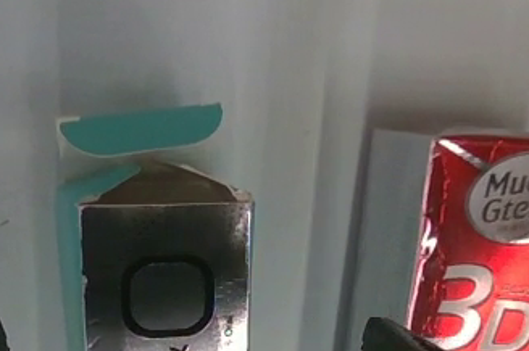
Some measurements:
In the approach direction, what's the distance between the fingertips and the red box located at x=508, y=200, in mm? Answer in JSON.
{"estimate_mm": 44}
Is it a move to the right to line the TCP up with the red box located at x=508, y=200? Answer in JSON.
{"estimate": true}
